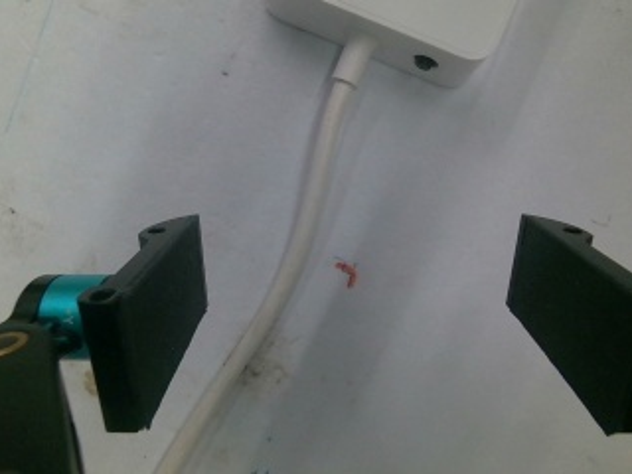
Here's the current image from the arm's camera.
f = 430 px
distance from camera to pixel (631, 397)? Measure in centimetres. 7.2 cm
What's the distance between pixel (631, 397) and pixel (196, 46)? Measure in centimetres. 17.7 cm
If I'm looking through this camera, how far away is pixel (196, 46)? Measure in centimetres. 17.2 cm
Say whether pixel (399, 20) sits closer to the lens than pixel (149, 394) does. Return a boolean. false
